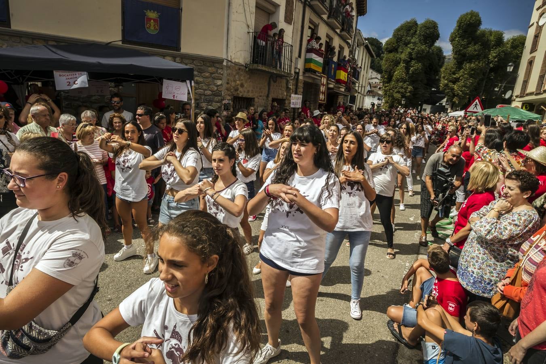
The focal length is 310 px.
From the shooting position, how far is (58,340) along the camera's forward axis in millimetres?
1534

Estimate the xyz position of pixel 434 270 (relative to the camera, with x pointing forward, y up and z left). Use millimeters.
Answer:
(3082, -881, -1607)

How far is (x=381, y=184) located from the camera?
4.61 m

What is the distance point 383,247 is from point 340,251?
30.3 inches

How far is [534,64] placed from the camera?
2103 cm

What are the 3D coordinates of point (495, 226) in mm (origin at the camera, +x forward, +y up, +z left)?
(2760, -393, -1978)

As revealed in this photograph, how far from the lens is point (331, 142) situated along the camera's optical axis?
543cm

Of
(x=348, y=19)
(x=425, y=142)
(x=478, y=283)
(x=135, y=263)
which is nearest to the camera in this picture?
(x=478, y=283)

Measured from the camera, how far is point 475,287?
2916 millimetres

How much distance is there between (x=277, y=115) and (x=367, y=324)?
31.9 ft

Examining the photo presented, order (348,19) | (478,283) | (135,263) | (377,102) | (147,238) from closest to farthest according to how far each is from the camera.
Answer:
(147,238), (478,283), (135,263), (348,19), (377,102)

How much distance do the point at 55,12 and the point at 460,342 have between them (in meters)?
10.4

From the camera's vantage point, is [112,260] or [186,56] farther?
[186,56]

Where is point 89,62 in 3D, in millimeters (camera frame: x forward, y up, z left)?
(6242, 2410, 3686)

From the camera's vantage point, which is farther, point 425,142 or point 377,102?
point 377,102

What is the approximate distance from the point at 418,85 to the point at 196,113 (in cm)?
2351

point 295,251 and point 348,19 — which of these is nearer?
point 295,251

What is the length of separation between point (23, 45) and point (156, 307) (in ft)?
29.5

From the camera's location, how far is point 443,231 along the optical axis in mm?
5770

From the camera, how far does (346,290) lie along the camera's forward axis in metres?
3.78

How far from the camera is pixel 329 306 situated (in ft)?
11.3

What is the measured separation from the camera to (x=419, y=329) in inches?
110

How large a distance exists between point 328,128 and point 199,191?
441 cm
